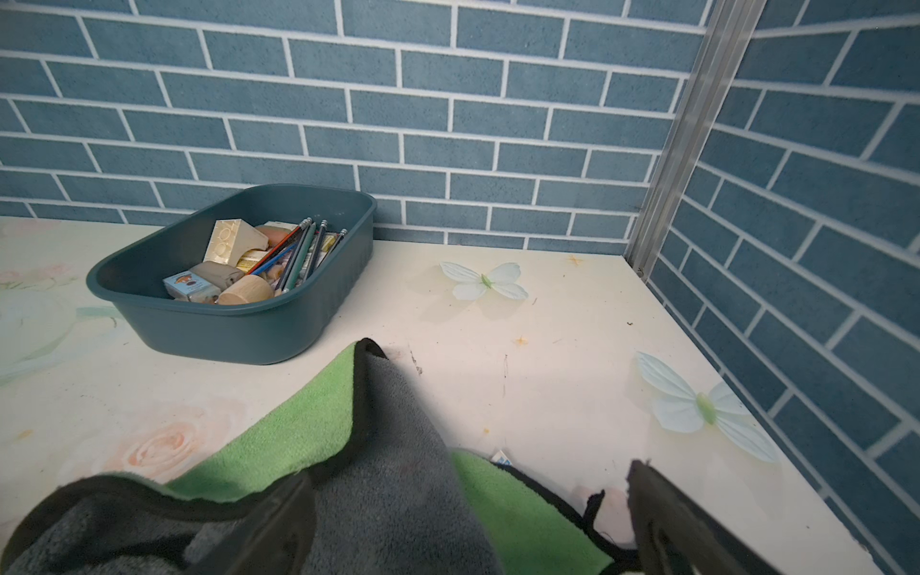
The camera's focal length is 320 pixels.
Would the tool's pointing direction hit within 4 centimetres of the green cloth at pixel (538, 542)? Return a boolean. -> false
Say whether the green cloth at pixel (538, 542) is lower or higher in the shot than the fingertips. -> lower
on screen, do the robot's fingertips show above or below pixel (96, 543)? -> above
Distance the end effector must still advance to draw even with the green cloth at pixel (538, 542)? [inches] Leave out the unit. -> 1.5
